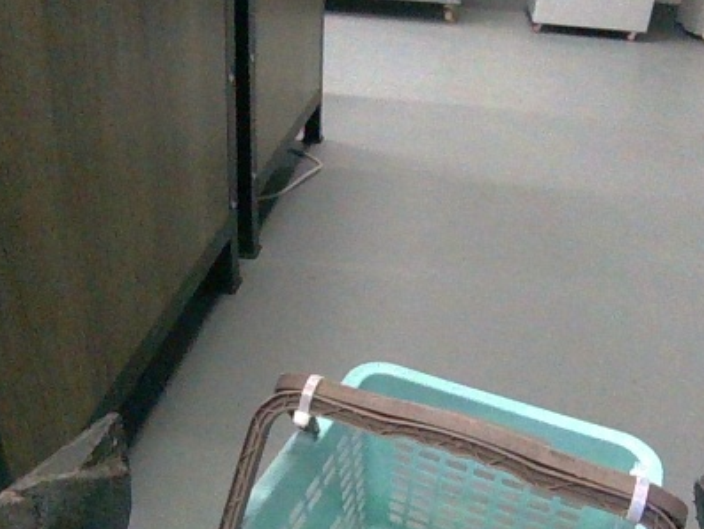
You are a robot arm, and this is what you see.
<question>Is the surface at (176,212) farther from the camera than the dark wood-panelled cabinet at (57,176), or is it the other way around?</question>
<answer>the surface at (176,212)</answer>
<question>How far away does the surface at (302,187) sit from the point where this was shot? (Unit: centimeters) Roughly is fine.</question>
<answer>approximately 153 cm</answer>
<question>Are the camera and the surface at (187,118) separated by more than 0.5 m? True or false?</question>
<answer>true</answer>
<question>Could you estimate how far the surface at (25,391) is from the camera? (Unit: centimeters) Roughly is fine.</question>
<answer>approximately 57 cm</answer>
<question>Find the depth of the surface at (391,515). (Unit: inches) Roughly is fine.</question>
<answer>approximately 28 in</answer>
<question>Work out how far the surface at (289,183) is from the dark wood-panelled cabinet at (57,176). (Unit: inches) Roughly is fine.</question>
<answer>approximately 38 in</answer>
